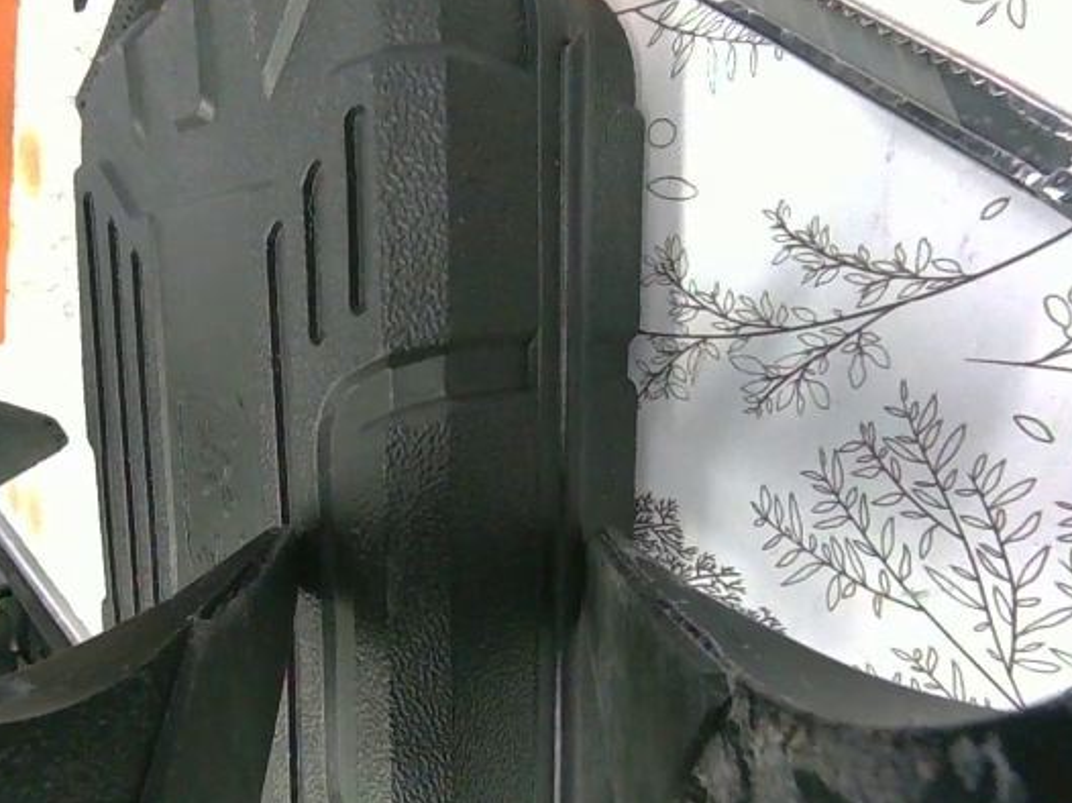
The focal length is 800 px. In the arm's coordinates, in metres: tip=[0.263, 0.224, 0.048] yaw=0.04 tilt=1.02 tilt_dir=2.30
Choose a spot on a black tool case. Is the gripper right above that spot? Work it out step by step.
Black tool case: at (359, 182)
Spot straight below the gripper: (441, 544)
Gap right in the picture ≈ 0.000 m
Gap up in the picture ≈ 0.064 m
Picture right, in the arm's axes = (cos(yaw), sin(yaw)) = (cos(0.04), sin(0.04)) = (0.999, 0.040)
Picture up, in the arm's axes = (-sin(yaw), cos(yaw)) = (-0.040, 0.999)
Move = gap right * picture right + gap up * picture up = 0.000 * (0.999, 0.040) + 0.064 * (-0.040, 0.999) = (-0.003, 0.064) m
Goal = tip + move = (0.263, 0.224) + (-0.003, 0.064) = (0.260, 0.288) m
Length of the move = sqrt((-0.003)^2 + 0.064^2) = 0.064 m
Lined up (within 0.02 m)? 0.064 >= 0.02, so no
